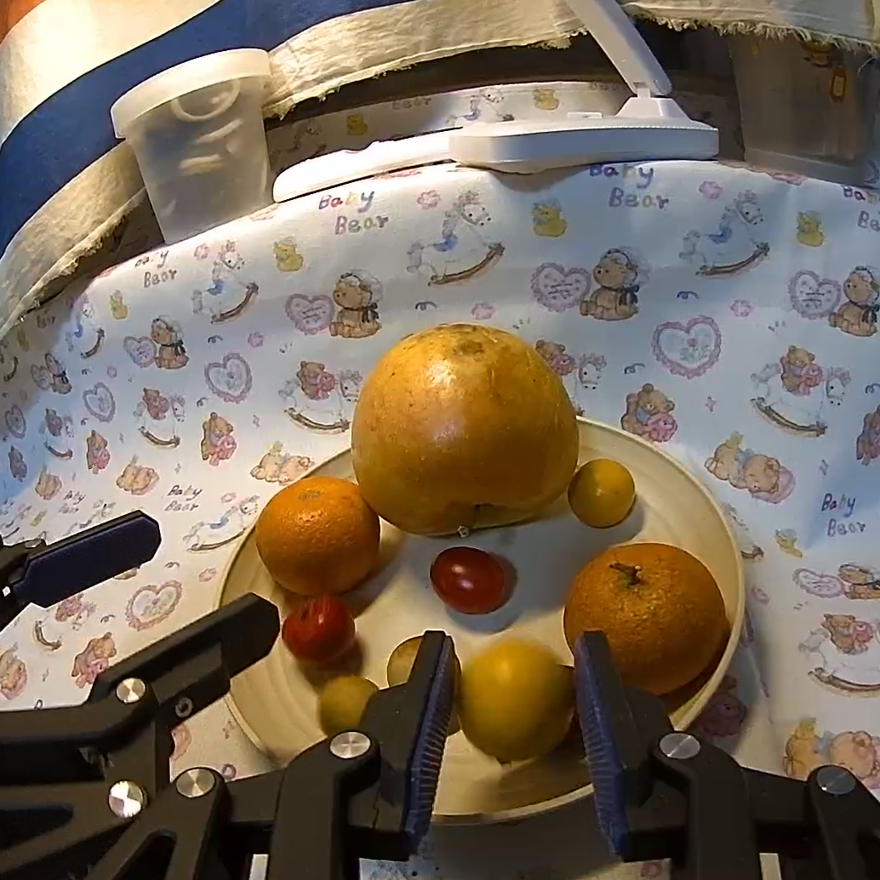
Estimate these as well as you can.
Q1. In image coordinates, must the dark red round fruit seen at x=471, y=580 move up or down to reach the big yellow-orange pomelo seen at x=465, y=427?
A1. up

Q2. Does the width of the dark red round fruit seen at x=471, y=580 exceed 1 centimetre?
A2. yes

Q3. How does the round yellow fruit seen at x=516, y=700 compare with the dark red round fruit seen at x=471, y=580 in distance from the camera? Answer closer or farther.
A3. closer

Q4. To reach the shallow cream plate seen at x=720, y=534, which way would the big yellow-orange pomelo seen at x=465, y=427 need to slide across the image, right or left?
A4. right

